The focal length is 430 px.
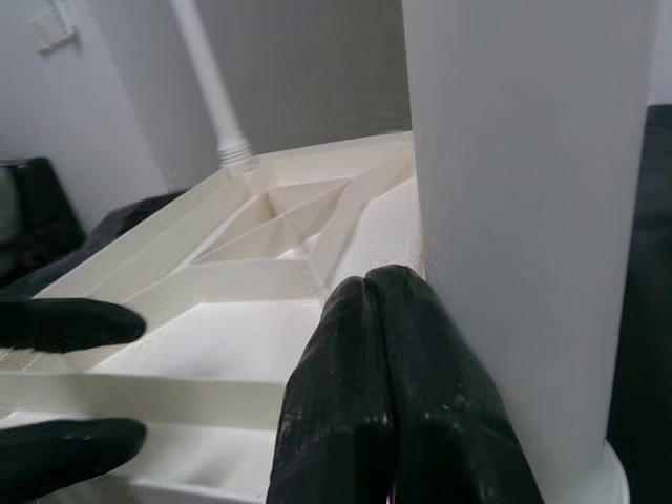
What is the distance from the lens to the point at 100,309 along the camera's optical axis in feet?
0.619

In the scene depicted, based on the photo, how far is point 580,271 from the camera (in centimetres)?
7.4

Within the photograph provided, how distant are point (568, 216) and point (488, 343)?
0.027m

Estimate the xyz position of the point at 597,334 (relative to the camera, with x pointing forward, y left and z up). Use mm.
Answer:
(81, -50, -17)

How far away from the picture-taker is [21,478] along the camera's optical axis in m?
0.127

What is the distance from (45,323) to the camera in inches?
7.11

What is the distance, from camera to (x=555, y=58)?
0.203 ft

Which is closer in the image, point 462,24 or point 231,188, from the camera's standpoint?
point 462,24

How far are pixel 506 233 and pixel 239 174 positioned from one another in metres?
0.452

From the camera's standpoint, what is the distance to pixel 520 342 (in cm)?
7.8

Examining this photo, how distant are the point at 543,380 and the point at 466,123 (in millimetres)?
51

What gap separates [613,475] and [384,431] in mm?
74

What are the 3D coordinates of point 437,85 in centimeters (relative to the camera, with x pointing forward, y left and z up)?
(7.1, -1.7, 2.7)

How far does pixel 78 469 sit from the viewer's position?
13.5cm

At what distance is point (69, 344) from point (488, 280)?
0.184m

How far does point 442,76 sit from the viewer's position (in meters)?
0.070

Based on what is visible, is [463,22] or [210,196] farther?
[210,196]

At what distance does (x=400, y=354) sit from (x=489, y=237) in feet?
0.087

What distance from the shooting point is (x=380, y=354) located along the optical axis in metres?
0.066

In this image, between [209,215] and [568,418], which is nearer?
[568,418]

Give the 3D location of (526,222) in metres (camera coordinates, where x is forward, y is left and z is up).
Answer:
(0.071, -0.032, 0.004)
